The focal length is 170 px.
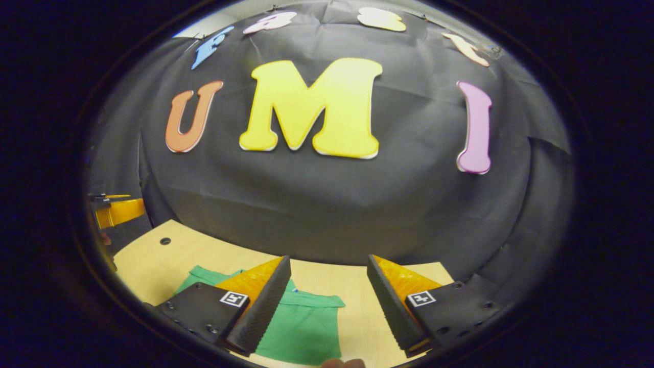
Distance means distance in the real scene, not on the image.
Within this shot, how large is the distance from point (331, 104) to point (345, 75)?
0.330ft

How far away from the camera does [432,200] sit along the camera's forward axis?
13.64 inches

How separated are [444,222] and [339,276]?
0.343 metres

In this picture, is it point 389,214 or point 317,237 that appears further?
point 317,237

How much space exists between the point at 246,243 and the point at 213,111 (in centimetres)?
49.0

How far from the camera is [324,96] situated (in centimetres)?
31.8

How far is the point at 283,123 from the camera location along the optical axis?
1.136 feet

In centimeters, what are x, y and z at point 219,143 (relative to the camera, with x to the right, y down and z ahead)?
(-30.9, -14.3, 37.3)

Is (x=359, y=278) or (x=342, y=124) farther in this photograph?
(x=359, y=278)

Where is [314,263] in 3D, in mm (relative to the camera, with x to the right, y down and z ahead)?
(-41, 262, 451)

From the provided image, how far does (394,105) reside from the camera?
302 mm

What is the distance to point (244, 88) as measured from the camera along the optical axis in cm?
32.8

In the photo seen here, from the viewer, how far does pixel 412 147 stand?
12.64 inches

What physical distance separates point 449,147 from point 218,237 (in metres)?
0.782

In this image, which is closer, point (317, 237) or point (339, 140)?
point (339, 140)

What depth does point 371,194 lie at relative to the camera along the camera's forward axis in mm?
364

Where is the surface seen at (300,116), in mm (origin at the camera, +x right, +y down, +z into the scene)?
(-63, -186, 337)

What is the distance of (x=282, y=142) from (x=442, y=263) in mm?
668

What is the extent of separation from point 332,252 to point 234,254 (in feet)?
1.049

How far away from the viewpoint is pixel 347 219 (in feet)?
1.284

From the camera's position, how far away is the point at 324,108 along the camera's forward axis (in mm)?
326
